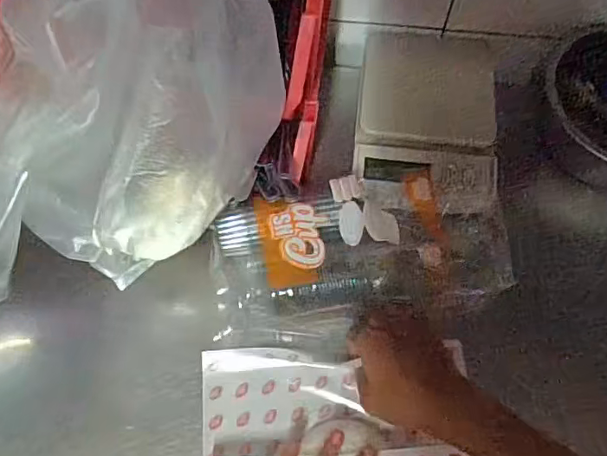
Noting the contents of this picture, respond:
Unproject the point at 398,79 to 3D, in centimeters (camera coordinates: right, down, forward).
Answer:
(11.7, -18.2, 62.5)

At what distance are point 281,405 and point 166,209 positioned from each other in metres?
0.219

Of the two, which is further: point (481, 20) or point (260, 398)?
point (481, 20)

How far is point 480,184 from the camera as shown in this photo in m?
0.550

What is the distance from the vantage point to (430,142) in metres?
0.577

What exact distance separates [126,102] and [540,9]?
20.23 inches

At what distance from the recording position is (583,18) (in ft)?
1.914

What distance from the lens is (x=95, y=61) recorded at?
0.869ft

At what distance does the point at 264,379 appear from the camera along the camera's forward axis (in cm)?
49.9

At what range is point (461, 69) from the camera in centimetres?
61.5

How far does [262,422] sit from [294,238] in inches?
6.98

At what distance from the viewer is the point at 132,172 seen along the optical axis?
0.375 meters

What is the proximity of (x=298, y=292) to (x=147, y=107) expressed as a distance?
233 millimetres

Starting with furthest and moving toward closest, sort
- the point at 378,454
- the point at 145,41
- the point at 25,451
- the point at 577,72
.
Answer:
the point at 577,72, the point at 25,451, the point at 378,454, the point at 145,41

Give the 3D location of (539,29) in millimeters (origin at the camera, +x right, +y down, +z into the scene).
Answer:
(278, -234, 603)

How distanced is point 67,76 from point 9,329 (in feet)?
3.383

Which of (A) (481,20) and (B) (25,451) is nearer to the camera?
(B) (25,451)

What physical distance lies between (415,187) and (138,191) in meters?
0.287

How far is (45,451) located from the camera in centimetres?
47.3

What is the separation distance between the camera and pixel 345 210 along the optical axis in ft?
1.664

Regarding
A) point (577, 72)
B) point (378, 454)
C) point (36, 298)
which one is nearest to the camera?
point (378, 454)

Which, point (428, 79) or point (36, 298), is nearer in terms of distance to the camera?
point (428, 79)

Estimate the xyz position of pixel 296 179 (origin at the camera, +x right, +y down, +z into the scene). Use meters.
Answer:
(-0.007, -0.050, 0.521)
